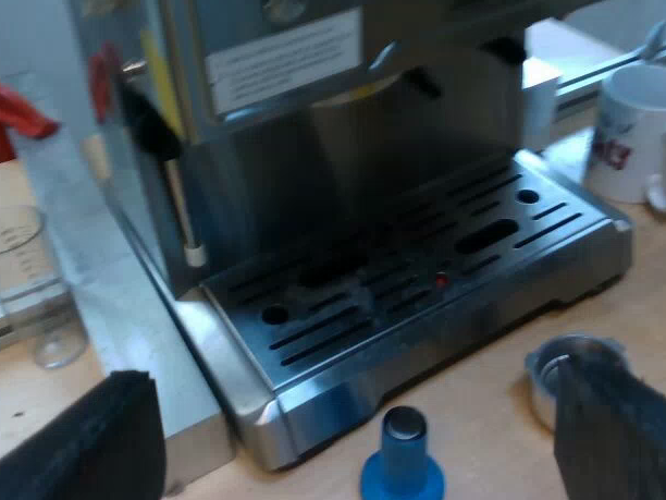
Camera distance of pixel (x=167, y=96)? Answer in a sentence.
Pixel (x=167, y=96) is at a depth of 0.282 m.
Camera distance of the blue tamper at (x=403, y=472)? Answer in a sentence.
The blue tamper at (x=403, y=472) is at a depth of 0.362 m.
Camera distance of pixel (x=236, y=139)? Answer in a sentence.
Pixel (x=236, y=139) is at a depth of 0.420 m.
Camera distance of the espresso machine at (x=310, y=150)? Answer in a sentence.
The espresso machine at (x=310, y=150) is at a depth of 0.455 m.
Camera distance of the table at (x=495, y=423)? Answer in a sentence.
The table at (x=495, y=423) is at a depth of 0.430 m.
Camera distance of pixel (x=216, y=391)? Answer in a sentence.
Pixel (x=216, y=391) is at a depth of 0.409 m.
